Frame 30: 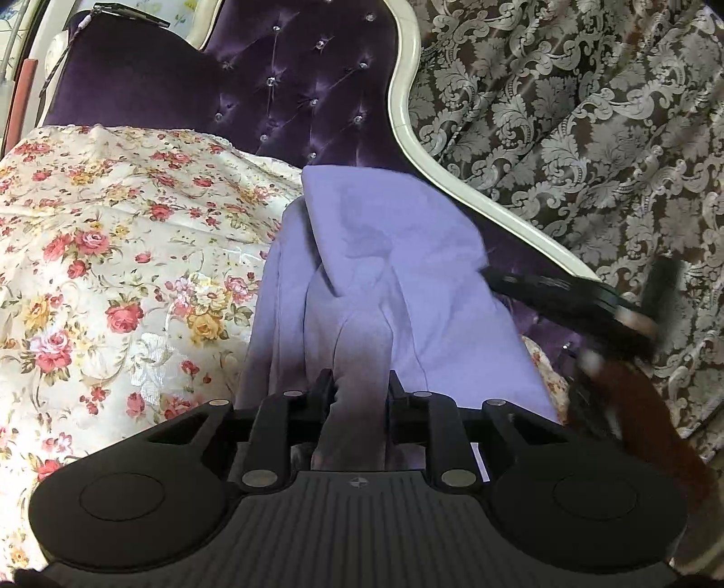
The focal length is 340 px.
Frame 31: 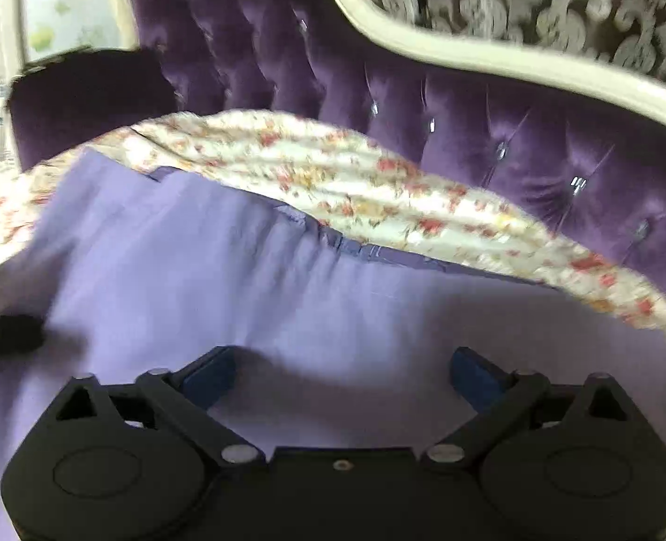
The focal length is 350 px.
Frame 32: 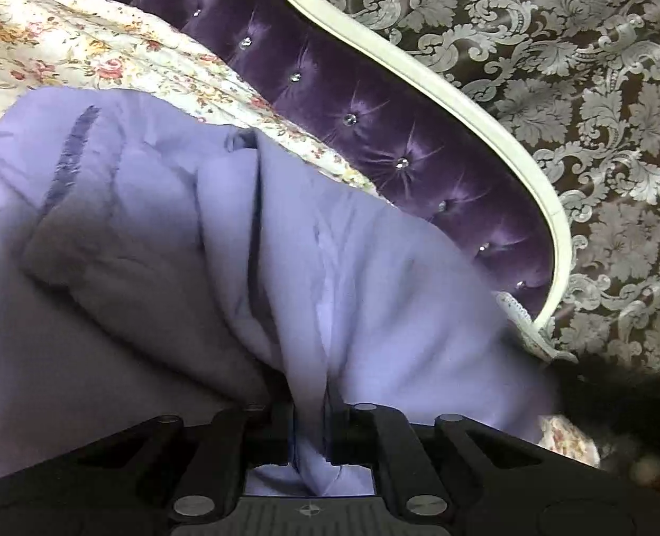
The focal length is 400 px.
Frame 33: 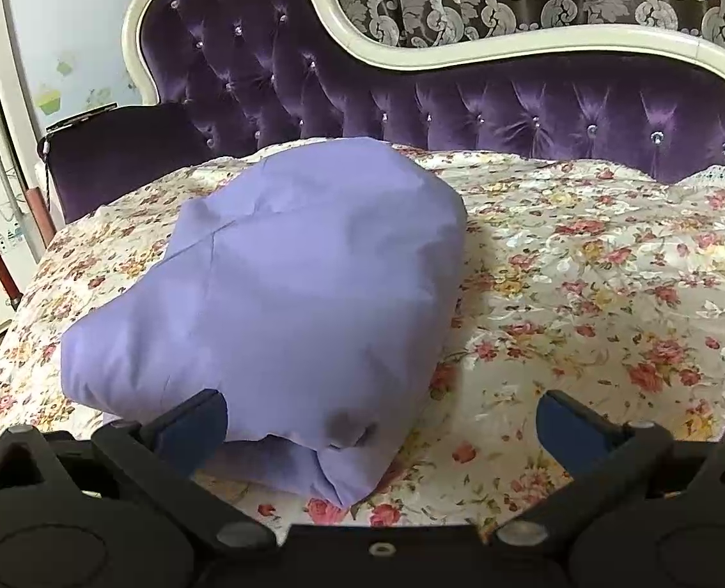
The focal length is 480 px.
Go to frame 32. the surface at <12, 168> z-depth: 4 in
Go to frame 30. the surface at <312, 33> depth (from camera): 20 in
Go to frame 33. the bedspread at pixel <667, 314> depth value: 12 in
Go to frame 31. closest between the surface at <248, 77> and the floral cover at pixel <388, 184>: the floral cover at pixel <388, 184>
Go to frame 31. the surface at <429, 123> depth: 15 in
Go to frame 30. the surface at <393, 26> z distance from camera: 21 in
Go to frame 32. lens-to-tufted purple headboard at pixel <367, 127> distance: 20 in
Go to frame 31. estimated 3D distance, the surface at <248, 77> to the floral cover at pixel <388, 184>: 14 in
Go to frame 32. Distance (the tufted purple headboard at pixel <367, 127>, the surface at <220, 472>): 20 in
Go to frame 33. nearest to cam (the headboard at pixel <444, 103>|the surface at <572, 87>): the surface at <572, 87>
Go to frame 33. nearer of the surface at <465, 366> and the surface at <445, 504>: the surface at <445, 504>
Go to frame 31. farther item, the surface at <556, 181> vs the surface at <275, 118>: the surface at <275, 118>
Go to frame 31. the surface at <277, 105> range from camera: 20 in
